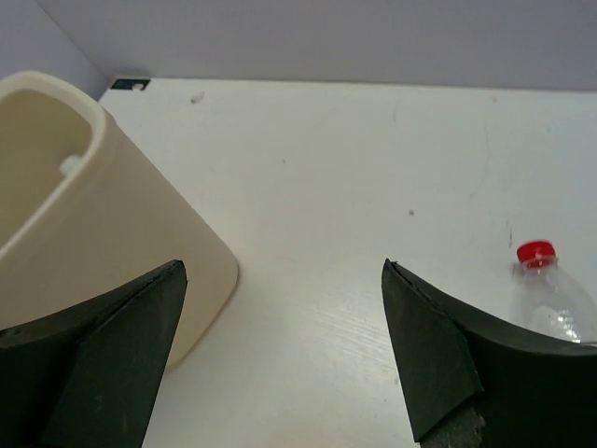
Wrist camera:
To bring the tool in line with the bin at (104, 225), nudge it left.
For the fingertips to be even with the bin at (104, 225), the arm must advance 0.10 m.
